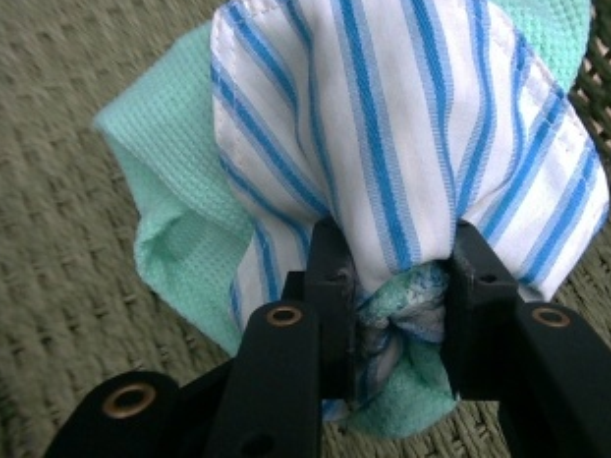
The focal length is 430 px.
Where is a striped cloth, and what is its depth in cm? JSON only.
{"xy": [397, 128], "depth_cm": 8.6}
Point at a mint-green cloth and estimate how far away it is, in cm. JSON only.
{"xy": [156, 120], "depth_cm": 10.8}
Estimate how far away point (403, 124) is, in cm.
8.6
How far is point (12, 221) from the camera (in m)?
0.168
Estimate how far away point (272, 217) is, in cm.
11.4
